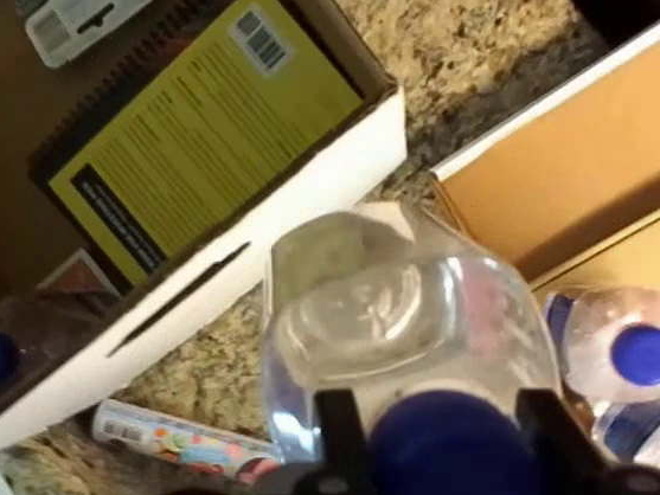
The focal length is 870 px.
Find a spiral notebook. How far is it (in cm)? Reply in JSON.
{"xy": [219, 100], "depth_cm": 60.8}
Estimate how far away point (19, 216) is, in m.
0.69
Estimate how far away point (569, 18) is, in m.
0.61
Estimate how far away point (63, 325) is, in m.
0.56
